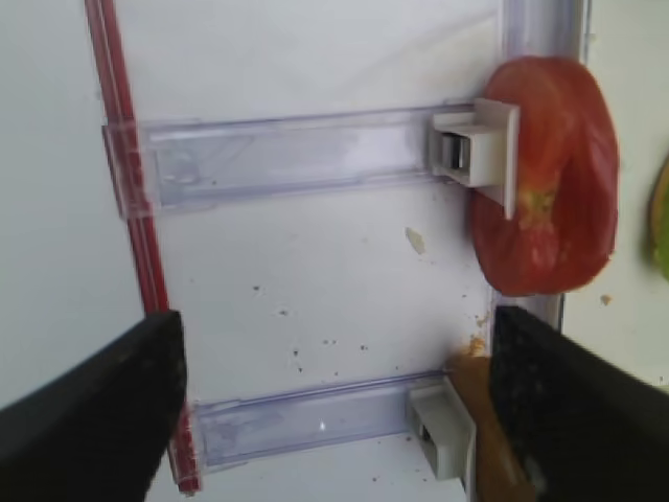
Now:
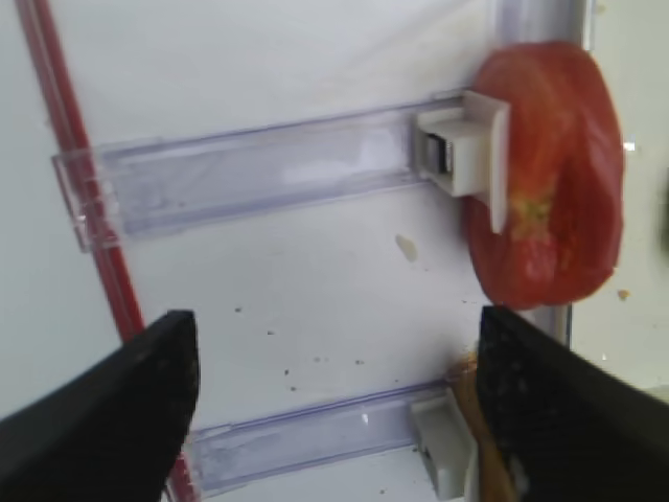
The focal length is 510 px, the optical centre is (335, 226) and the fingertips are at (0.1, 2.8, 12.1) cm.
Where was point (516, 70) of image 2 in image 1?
[526, 76]
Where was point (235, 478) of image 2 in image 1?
[237, 455]
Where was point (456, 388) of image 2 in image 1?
[453, 377]
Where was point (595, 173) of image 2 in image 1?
[594, 170]
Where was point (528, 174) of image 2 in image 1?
[534, 169]
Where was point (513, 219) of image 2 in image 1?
[521, 210]
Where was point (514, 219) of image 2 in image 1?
[522, 210]
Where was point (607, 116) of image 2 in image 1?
[605, 121]
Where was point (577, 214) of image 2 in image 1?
[576, 208]
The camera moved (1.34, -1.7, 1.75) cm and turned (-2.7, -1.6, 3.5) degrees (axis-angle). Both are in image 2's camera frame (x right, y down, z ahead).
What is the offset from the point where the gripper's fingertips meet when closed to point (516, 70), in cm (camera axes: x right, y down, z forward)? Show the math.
Same point in image 1: (526, 76)
Lens distortion: small
Corrected for the turn = (526, 76) rotated by (2.7, 1.6, -3.5) degrees = (535, 36)
Parallax in y = 36 − 70 = -34 px
Pixels from centre = 36 − 226 = -190 px
Depth = (focal length × move down − pixels from centre × move ahead) ÷ parallax = (510 × (-1.7) − (-190) × 1.75) ÷ (-34) = (-867 − (-332.5)) ÷ (-34) = -534.5 ÷ (-34) = 15.7 cm
Right of the camera = (x − centre x) × depth ÷ focal length = (516 − 335) × 15.7 ÷ 510 = 5.6 cm
Down from the camera = (y − centre y) × depth ÷ focal length = (70 − 226) × 15.7 ÷ 510 = -4.8 cm
From the fingertips = (right, down, depth) − fingertips = (5.6, -4.8, 15.7) − (0.1, 2.8, 12.1) = (5.5, -7.6, 3.6) cm
Between the fingers? no
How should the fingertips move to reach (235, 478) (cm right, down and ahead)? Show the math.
Same point in image 1: (237, 455)
Lens distortion: small
Corrected for the turn = (237, 455) rotated by (2.7, 1.6, -3.5) degrees = (267, 431)
Parallax in y = 431 − 478 = -47 px
Pixels from centre = 431 − 226 = 205 px
Depth = (focal length × move down − pixels from centre × move ahead) ÷ parallax = (510 × (-1.7) − 205 × 1.75) ÷ (-47) = (-867 − 358.75) ÷ (-47) = -1225.75 ÷ (-47) = 26.1 cm
Right of the camera = (x − centre x) × depth ÷ focal length = (235 − 335) × 26.1 ÷ 510 = -5.1 cm
Down from the camera = (y − centre y) × depth ÷ focal length = (478 − 226) × 26.1 ÷ 510 = 12.9 cm
From the fingertips = (right, down, depth) − fingertips = (-5.1, 12.9, 26.1) − (0.1, 2.8, 12.1) = (-5.2, 10.1, 14.0) cm
Between the fingers? no
